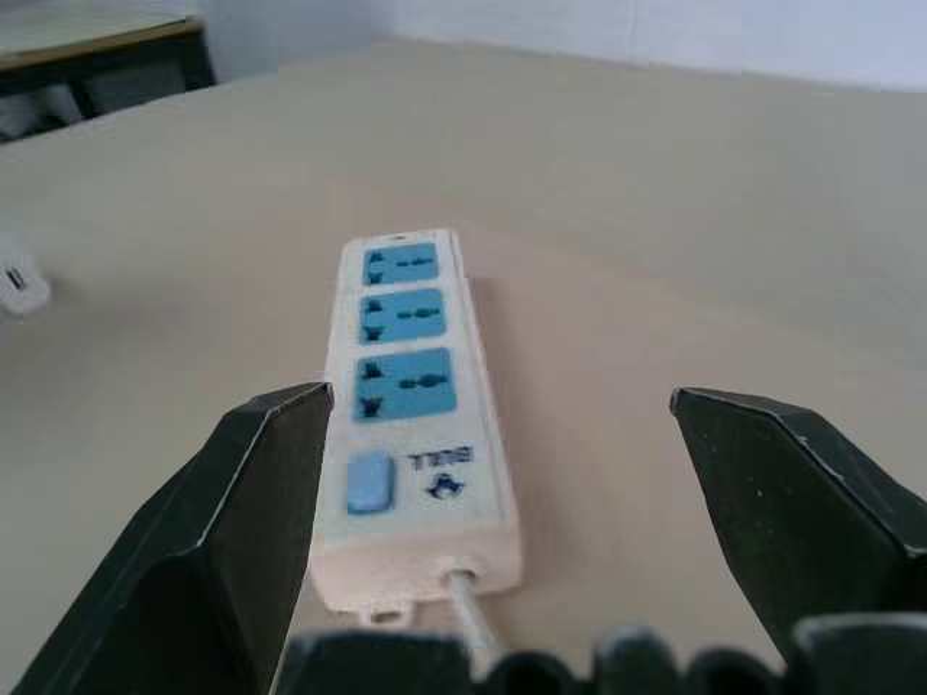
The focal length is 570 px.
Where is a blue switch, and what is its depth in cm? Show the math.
Pixel: (371, 469)
Edges: (348, 483), (393, 483)
Size in the image = 393 − 348 = 45 px
Actual size ≈ 1.2 cm
Distance = focal length × actual size / size in the image = 570 × 1.2 / 45 = 15.2 cm
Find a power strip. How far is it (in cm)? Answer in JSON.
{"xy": [416, 510], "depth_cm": 15.1}
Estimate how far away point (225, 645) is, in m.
0.063
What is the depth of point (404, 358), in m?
0.205
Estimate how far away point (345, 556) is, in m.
0.146
